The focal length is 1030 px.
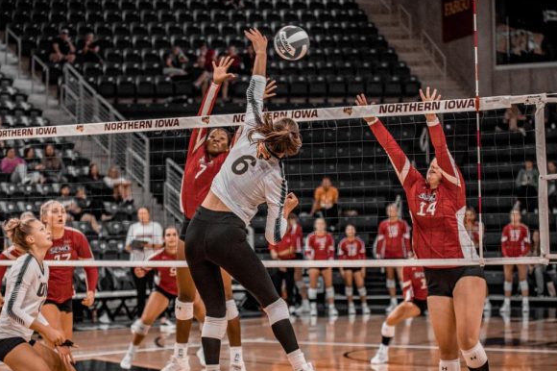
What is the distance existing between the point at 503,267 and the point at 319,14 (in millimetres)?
11489

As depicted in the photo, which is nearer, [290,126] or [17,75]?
[290,126]

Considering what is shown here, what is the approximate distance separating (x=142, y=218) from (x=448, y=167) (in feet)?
28.1

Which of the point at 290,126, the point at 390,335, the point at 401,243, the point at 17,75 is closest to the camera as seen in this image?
the point at 290,126

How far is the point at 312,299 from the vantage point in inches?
778

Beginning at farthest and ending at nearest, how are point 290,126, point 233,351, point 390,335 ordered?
point 390,335 → point 233,351 → point 290,126

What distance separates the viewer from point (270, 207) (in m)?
6.66

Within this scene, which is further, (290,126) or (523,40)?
(523,40)

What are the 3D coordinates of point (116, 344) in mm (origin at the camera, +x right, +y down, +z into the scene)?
(-2324, 2284, 14688)

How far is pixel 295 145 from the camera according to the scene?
6672 mm

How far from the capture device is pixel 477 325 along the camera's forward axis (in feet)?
24.7

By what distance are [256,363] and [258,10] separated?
17826 millimetres

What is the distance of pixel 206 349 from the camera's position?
720 centimetres

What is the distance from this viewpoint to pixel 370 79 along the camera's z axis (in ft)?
85.1

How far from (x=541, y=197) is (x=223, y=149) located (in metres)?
2.75

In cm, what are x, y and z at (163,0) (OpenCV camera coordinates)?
(-323, -520, 2895)

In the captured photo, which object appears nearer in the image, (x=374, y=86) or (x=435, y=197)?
(x=435, y=197)

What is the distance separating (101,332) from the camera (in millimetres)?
16630

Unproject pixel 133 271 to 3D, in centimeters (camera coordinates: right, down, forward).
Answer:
(-248, 147, 1755)

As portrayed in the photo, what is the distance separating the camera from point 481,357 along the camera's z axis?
7563 millimetres

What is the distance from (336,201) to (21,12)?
1211 centimetres

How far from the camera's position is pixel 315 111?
9152 millimetres

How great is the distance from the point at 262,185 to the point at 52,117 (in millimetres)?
17938
